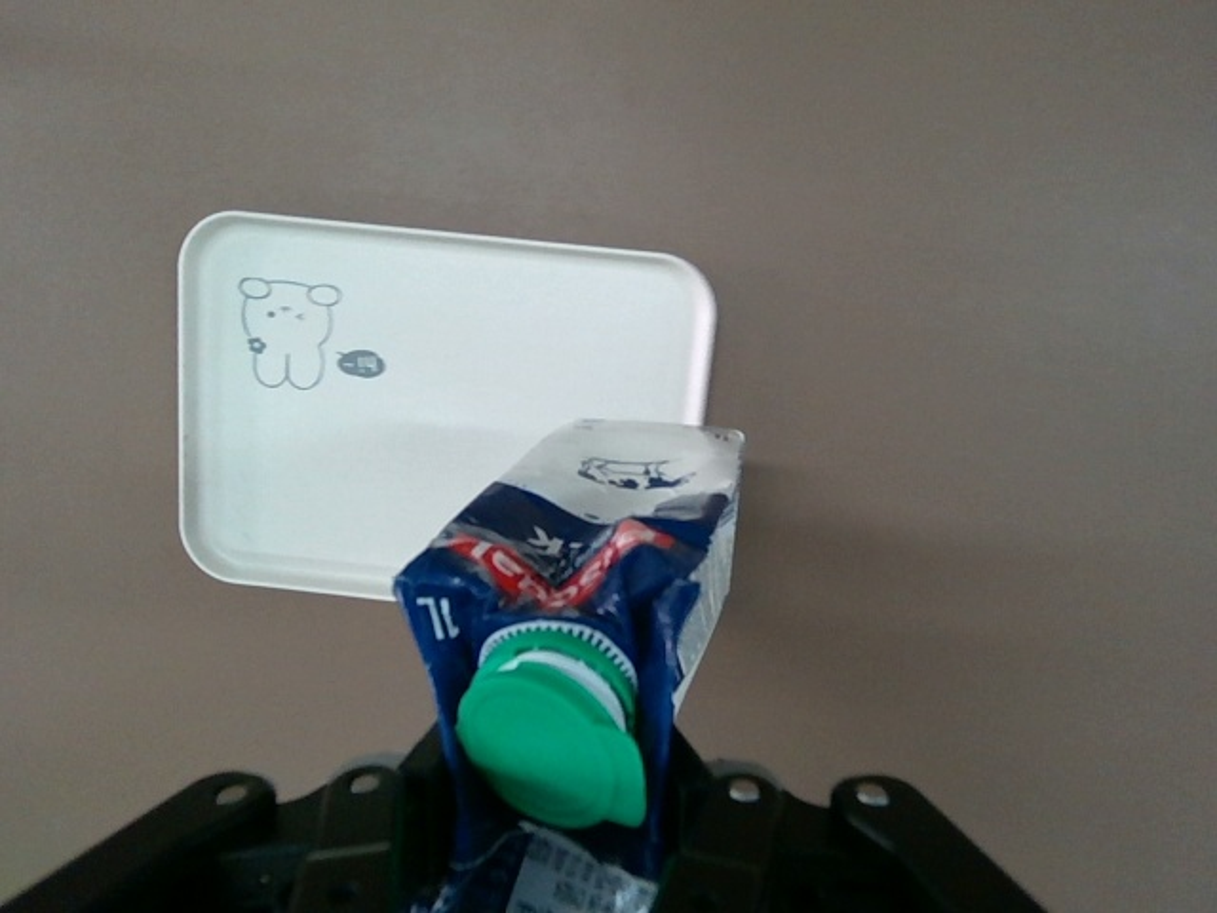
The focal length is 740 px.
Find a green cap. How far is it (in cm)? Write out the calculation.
Pixel: (546, 704)
Edge pixels: (546, 620), (553, 824)
Size in the image = √((553 − 546)² + (824 − 620)²) = 204 px
Physical size ≈ 3.3 cm
Distance = focal length × physical size ÷ size in the image = 740 × 3.3 ÷ 204 = 12.0 cm
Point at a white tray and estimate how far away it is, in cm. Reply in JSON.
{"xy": [348, 417], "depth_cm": 44.4}
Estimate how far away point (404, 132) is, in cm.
41.6
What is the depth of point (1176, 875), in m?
0.48
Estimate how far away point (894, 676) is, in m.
0.46
